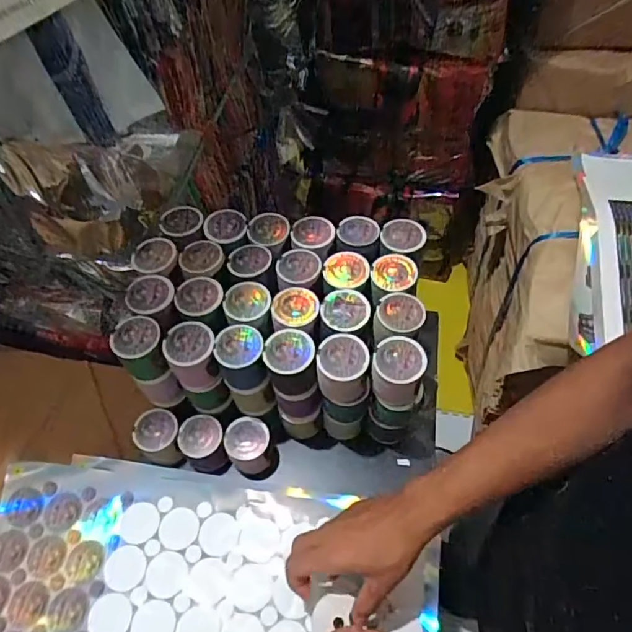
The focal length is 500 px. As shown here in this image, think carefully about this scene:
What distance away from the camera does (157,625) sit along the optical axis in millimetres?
569

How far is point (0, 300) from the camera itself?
871mm

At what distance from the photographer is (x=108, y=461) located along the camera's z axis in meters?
0.661

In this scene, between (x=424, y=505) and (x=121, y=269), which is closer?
(x=424, y=505)

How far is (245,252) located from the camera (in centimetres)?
63.8

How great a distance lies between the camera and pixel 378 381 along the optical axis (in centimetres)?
54.4

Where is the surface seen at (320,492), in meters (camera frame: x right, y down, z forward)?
(0.006, 0.229, 0.645)

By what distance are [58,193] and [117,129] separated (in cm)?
15.0

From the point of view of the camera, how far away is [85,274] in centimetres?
74.1

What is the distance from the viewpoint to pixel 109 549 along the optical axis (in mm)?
615

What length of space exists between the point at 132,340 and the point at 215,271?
0.426 ft

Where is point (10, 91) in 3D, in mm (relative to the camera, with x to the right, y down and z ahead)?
(-292, -215, 477)

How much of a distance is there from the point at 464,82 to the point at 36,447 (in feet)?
3.709

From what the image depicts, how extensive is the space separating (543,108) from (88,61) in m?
1.117

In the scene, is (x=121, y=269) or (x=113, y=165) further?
(x=121, y=269)

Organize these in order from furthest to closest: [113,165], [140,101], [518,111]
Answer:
[518,111] → [113,165] → [140,101]

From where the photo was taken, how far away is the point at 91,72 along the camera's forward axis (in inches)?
18.96

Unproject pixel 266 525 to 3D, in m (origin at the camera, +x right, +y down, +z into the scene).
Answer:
(-0.063, 0.262, 0.625)

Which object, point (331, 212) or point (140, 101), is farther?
point (331, 212)

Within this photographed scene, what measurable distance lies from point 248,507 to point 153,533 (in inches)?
4.73

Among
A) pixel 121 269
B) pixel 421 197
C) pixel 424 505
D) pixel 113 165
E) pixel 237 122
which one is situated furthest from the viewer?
pixel 421 197

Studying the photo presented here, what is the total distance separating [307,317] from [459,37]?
0.862m

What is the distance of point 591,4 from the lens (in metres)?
1.140
